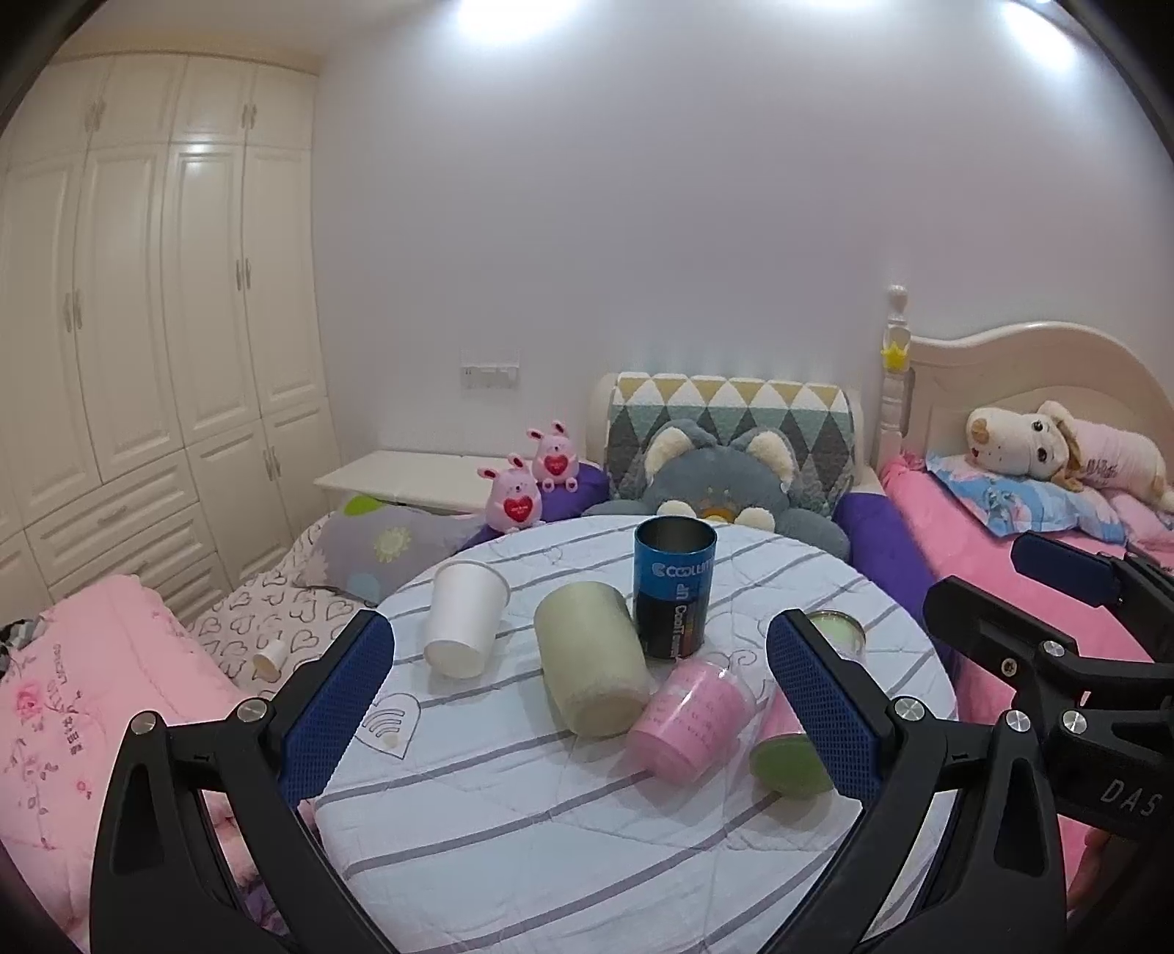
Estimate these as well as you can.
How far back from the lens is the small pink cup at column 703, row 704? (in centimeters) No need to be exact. 25
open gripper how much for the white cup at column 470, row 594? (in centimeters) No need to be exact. 6
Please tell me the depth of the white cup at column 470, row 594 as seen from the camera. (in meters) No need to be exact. 0.37
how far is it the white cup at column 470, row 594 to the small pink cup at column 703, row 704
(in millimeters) 210
